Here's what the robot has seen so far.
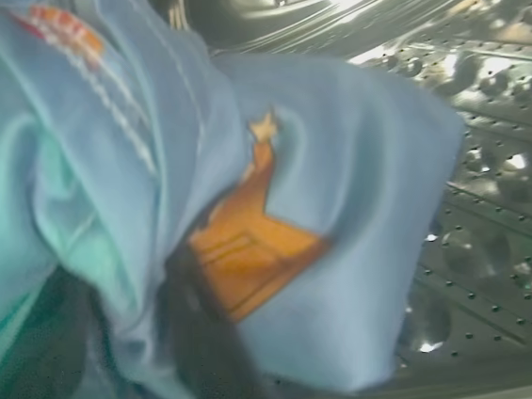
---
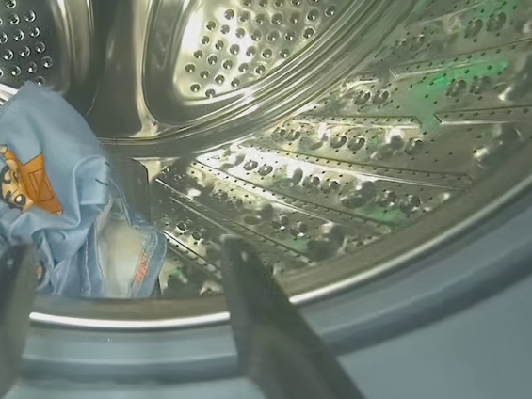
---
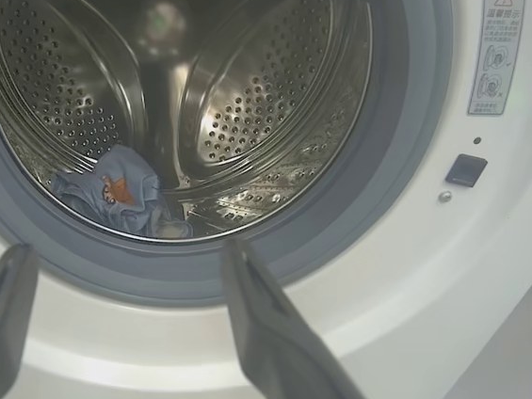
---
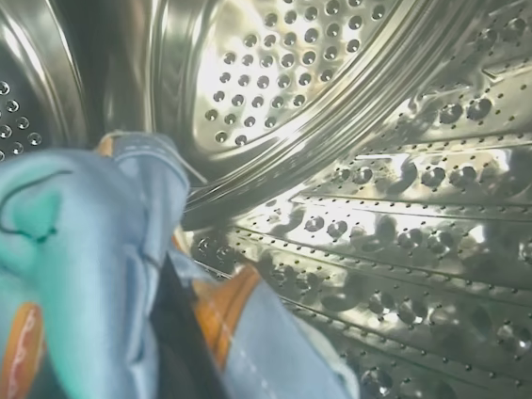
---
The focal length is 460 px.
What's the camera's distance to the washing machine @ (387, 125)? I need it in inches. Approximately 13.8 inches.
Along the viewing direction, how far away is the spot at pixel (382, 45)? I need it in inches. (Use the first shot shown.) Approximately 13.2 inches.
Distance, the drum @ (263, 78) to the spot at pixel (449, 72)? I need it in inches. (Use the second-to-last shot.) Approximately 14.7 inches.
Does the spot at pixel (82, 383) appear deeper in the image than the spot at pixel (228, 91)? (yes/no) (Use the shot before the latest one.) No.
